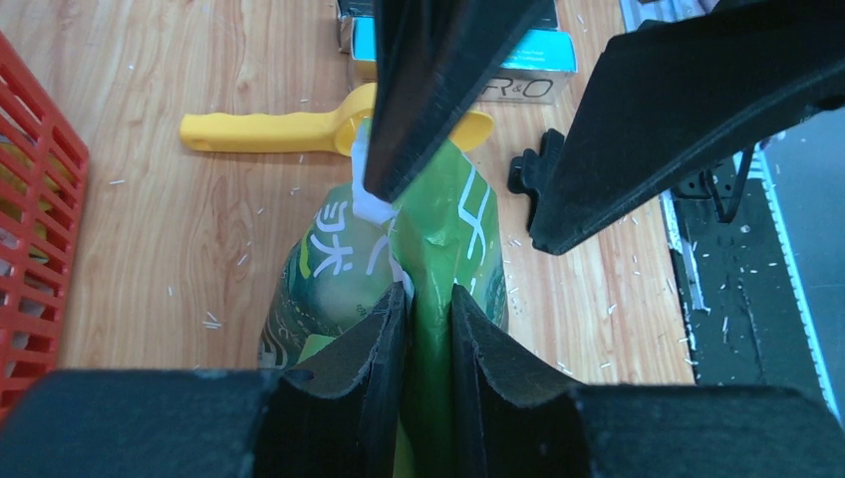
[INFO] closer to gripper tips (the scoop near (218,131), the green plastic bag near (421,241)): The green plastic bag.
